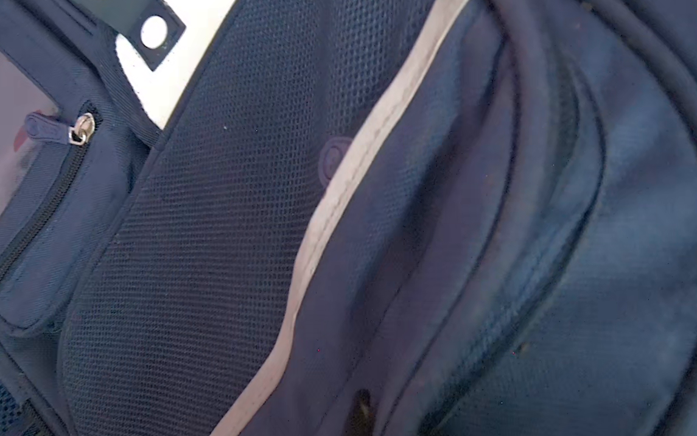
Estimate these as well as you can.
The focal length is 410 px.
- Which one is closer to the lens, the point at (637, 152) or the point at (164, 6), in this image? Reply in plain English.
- The point at (637, 152) is closest.
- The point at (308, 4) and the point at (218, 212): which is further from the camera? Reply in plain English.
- The point at (218, 212) is more distant.
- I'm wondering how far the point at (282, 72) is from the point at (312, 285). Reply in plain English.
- ~6.7 cm
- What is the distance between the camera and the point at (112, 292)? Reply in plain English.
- 18.4 cm.
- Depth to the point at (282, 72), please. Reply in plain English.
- It's about 13.7 cm away.
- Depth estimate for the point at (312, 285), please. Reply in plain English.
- I'd estimate 12.2 cm.
